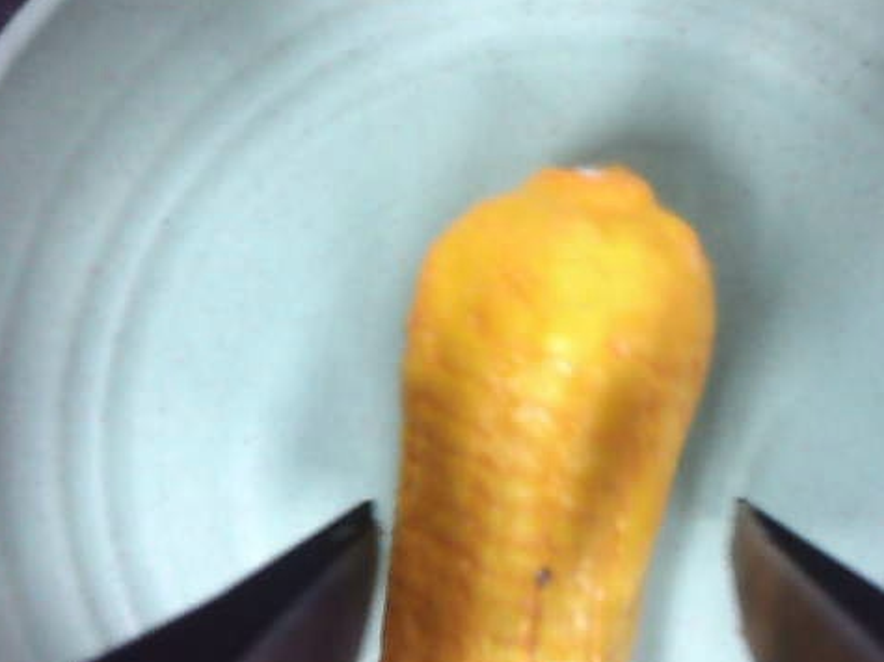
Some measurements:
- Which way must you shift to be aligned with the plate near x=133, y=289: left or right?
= left
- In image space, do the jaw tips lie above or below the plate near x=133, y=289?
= below
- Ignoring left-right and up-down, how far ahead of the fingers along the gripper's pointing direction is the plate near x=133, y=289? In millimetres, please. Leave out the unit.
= 16
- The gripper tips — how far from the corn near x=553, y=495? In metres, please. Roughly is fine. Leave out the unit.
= 0.03
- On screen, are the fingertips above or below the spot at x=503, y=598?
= above
